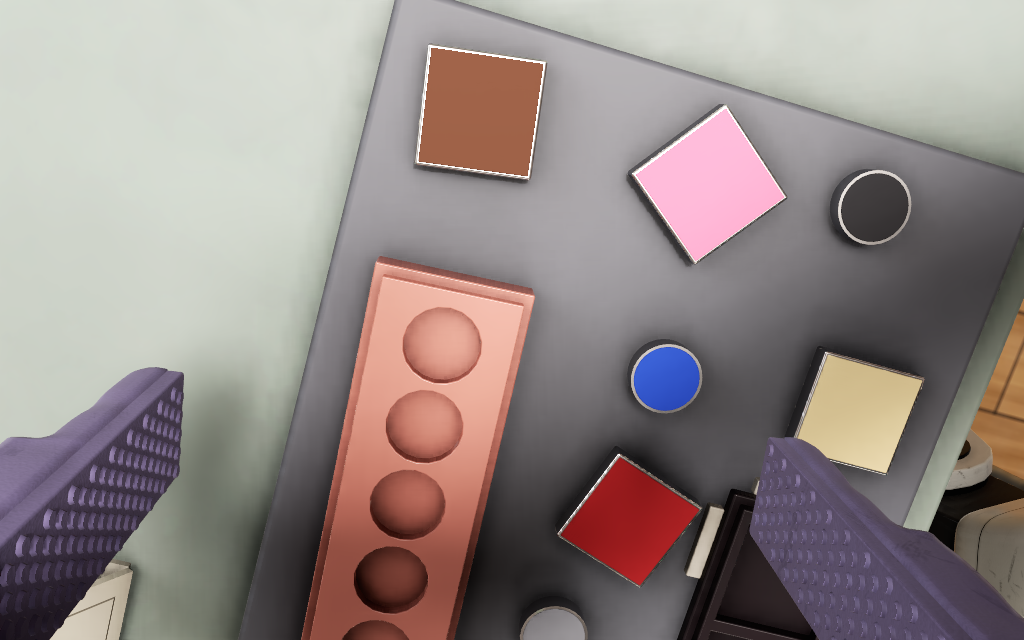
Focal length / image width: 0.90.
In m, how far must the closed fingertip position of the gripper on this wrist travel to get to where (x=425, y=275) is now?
0.120

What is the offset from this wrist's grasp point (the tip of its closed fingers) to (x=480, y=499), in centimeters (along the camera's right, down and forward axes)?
(-0.4, 3.5, 12.9)

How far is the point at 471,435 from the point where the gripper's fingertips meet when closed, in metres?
0.118

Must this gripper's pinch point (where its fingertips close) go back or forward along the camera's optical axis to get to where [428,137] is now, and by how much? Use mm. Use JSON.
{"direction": "forward", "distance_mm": 103}

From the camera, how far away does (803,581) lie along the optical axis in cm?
17.9

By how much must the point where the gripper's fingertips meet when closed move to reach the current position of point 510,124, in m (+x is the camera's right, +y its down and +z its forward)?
(0.007, -0.096, 0.104)

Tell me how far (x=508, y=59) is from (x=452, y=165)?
3.9cm

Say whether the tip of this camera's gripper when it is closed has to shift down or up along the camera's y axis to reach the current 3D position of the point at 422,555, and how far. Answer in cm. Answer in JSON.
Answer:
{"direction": "down", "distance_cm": 5.5}

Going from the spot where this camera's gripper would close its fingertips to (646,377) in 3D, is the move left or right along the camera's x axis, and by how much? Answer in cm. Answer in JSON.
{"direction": "right", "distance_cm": 5.6}

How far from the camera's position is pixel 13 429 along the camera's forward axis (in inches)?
13.72

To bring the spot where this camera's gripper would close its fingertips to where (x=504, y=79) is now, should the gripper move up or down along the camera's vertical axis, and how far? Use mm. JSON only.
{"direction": "up", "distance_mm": 110}

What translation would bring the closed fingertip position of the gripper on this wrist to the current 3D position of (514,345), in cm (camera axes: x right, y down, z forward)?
(0.9, -2.1, 11.1)

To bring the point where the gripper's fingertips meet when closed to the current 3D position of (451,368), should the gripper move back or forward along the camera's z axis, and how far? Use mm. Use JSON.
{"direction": "forward", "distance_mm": 117}

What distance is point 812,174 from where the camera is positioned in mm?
327

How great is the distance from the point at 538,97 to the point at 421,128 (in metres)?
0.040

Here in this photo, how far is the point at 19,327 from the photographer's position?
13.38 inches

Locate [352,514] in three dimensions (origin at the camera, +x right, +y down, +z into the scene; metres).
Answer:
(-0.057, 0.069, 0.328)

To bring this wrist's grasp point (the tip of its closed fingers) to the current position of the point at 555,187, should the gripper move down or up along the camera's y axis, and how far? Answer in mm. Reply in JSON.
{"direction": "up", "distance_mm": 77}

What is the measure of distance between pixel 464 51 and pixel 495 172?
41 mm

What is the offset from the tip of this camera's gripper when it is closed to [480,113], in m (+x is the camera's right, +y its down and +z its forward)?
(-0.003, -0.099, 0.102)
